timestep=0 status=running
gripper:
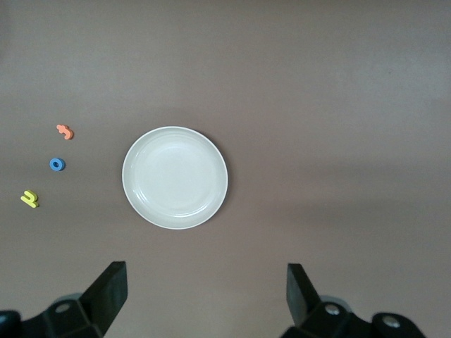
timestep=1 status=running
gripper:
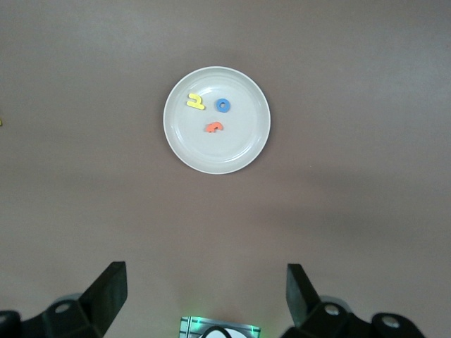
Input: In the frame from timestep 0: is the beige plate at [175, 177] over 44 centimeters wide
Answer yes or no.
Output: no
